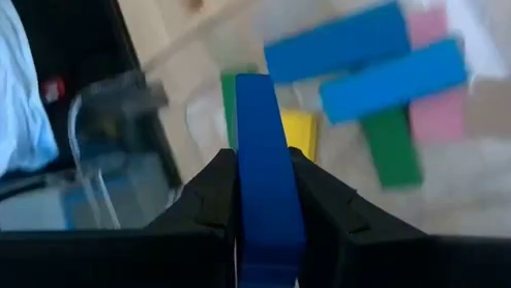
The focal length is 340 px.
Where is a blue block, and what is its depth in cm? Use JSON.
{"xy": [415, 76], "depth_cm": 18.1}
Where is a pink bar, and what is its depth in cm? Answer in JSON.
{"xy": [436, 111], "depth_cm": 18.9}
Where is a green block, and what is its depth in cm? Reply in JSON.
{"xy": [386, 126], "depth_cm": 20.3}
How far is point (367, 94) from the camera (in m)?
0.19
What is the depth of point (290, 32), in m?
0.25
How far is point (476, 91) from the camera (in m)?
0.19
